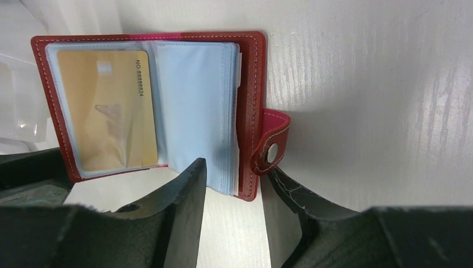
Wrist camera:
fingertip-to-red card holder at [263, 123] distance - 1.2 inches
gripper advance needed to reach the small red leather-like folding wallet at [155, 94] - 1.7 inches
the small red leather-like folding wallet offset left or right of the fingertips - 2.1 inches to the left
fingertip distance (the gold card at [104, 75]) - 3.8 inches
